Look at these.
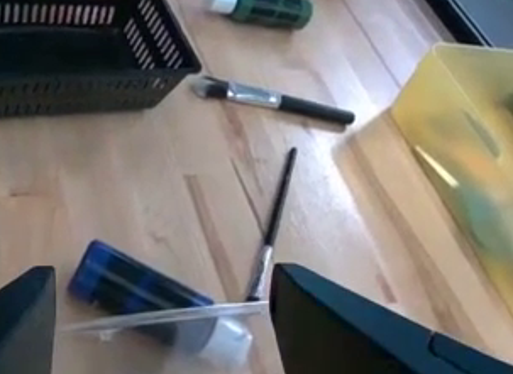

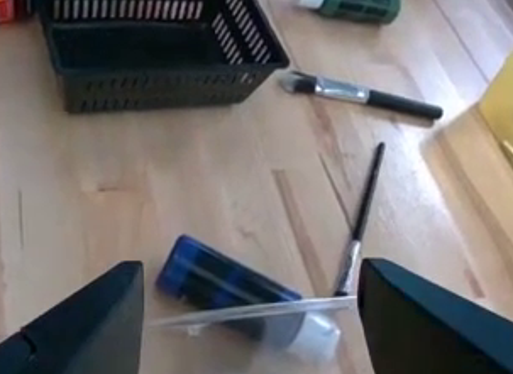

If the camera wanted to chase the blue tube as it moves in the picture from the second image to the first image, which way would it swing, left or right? Left
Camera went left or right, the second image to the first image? Right
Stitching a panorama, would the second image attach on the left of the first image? Yes
